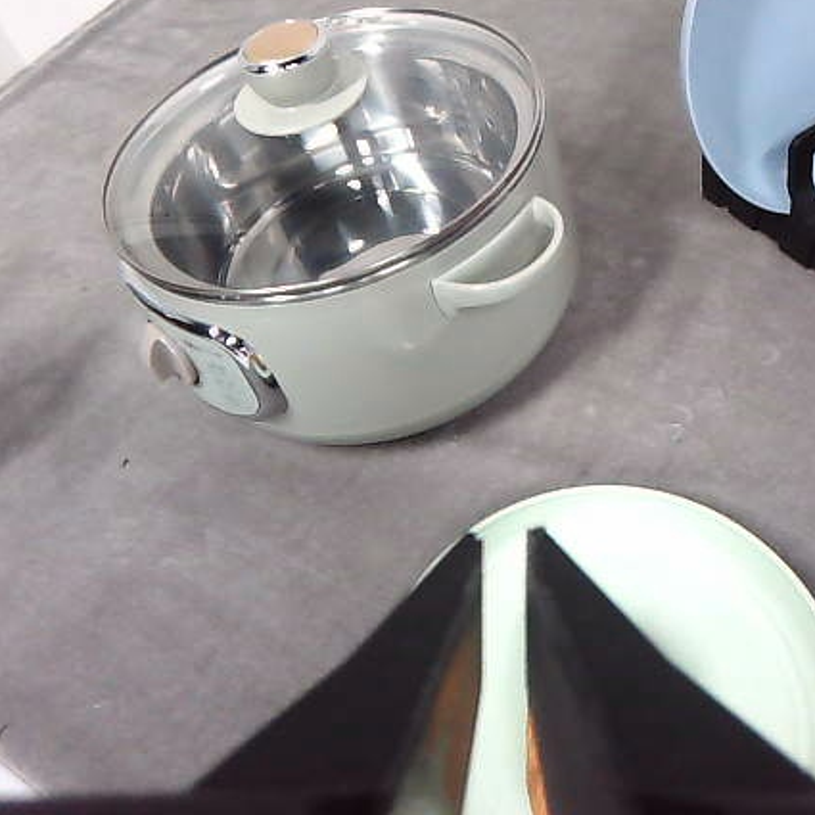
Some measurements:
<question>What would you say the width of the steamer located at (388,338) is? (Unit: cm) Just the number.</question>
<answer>22</answer>
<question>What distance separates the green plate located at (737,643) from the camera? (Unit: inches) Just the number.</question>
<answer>15</answer>
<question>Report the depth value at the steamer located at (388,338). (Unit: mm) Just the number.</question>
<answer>410</answer>
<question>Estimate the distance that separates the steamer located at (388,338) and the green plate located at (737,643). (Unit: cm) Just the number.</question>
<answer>21</answer>
